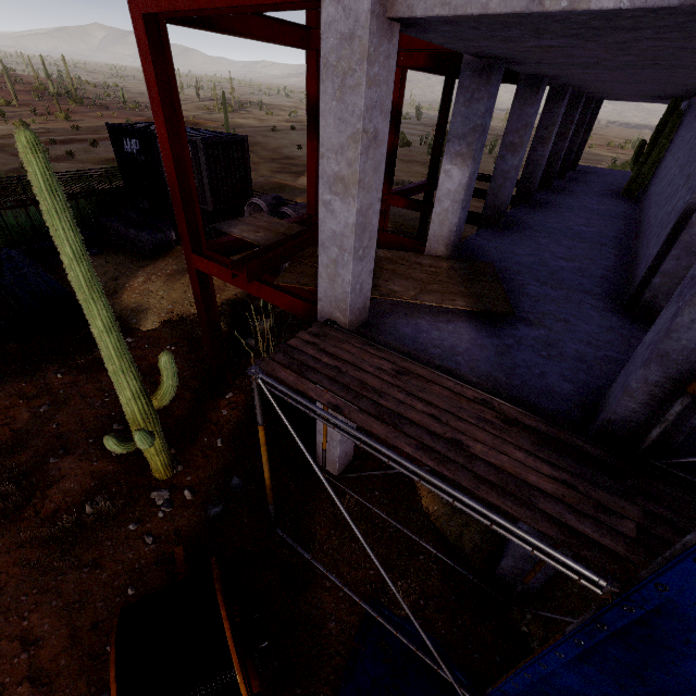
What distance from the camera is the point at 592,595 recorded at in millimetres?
5633

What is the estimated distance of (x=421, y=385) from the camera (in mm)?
4270

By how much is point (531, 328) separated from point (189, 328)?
10.4 metres

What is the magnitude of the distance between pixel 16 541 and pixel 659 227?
44.4 ft

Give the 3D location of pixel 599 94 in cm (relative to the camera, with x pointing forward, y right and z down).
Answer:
(1512, 1094, -1104)

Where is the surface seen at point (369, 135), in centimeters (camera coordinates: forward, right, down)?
(403, 25, -246)

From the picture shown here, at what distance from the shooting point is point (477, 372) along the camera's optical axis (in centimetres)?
492

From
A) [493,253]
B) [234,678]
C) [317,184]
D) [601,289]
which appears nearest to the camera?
[234,678]

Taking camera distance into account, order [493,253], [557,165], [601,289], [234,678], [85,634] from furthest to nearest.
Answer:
[557,165] > [493,253] > [601,289] > [85,634] > [234,678]

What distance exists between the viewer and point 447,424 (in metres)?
3.74

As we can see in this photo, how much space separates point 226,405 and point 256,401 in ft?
16.6

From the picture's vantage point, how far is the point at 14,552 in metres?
6.09

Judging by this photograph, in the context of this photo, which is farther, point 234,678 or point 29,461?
point 29,461

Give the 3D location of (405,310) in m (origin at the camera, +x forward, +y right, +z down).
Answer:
(6.23, 1.02, -0.67)

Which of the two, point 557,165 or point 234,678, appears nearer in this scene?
point 234,678

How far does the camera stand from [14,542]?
20.2 ft

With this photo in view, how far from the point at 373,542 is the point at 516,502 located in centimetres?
431

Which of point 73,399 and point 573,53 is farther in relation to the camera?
point 73,399

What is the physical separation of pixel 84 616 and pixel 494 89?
1138 centimetres

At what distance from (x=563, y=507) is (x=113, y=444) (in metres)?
6.61

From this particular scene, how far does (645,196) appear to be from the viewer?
13.4 metres

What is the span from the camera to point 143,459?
25.2ft

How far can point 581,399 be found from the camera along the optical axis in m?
4.59
